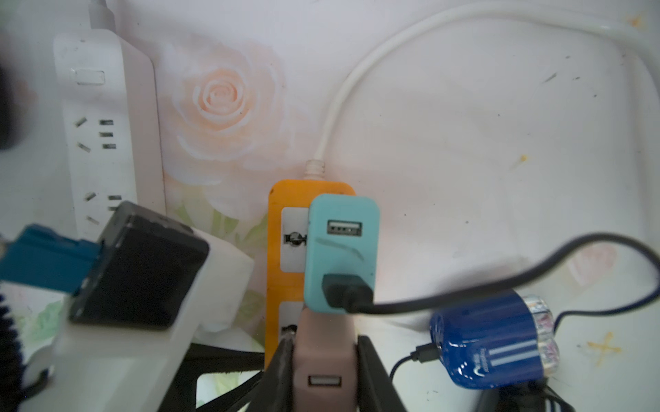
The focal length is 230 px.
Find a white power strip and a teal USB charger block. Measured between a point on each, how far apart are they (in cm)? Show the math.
White power strip: pixel (104, 70), depth: about 13.3 cm
Teal USB charger block: pixel (344, 218), depth: about 9.3 cm
Gap in the image plane: about 15.7 cm
Depth gap = 13.3 - 9.3 = 4.0 cm
Distance = sqrt(gap in the image plane^2 + depth gap^2) = sqrt(15.7^2 + 4.0^2) = 16.2 cm
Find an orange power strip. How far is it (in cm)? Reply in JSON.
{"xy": [292, 193], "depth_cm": 13.3}
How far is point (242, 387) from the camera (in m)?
0.161
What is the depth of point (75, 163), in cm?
13.9
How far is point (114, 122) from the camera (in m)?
0.138
